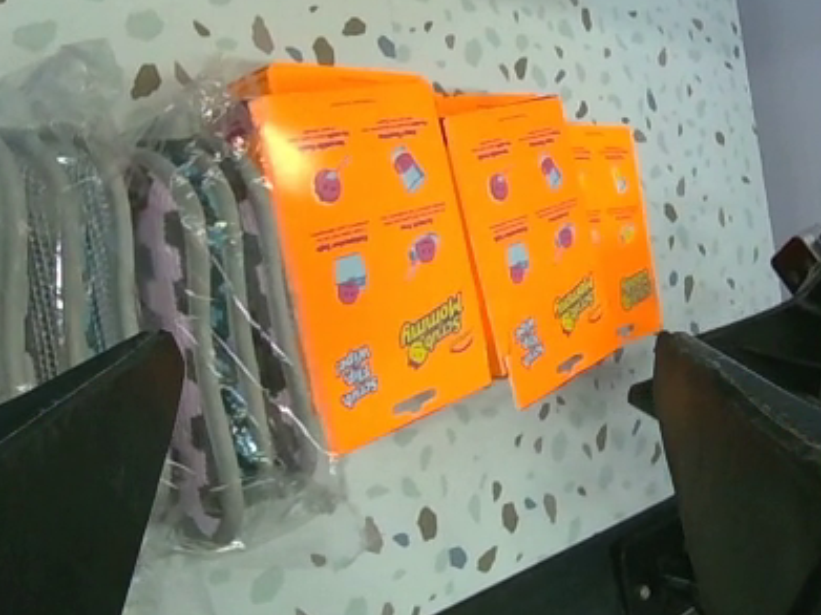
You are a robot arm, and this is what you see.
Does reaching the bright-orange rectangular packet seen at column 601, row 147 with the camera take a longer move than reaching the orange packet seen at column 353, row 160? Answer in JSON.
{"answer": "yes"}
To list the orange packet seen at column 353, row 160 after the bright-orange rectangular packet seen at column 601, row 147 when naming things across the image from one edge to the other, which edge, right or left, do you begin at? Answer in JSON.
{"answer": "right"}
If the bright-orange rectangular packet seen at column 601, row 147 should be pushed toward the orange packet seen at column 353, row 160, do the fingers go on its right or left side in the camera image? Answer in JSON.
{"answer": "right"}
